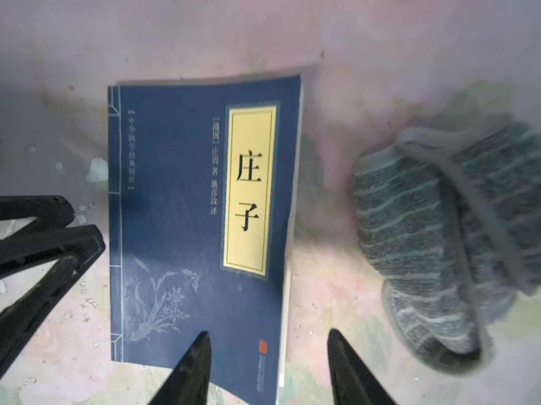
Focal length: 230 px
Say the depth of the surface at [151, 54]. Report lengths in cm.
15.3 centimetres

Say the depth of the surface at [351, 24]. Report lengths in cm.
15.0 centimetres

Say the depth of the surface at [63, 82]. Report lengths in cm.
15.7 centimetres

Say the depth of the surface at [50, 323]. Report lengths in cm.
17.5 centimetres

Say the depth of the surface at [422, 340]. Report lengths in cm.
16.3 centimetres

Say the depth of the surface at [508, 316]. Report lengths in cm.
16.3 centimetres

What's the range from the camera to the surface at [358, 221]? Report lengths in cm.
15.6 centimetres

